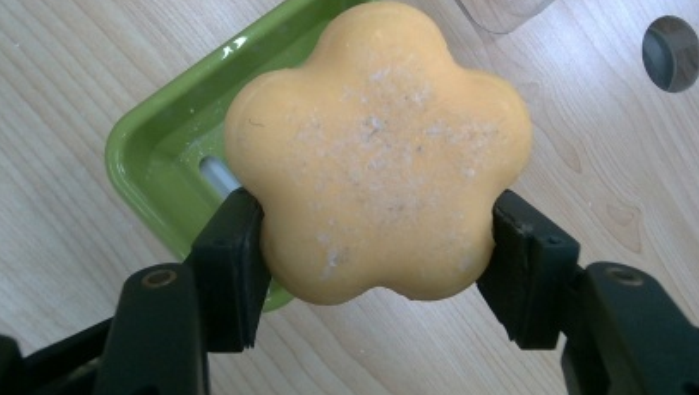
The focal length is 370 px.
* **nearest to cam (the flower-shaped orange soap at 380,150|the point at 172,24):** The flower-shaped orange soap at 380,150
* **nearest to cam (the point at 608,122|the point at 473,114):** The point at 473,114
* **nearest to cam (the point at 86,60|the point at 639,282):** The point at 639,282
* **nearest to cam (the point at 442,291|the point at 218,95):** The point at 442,291
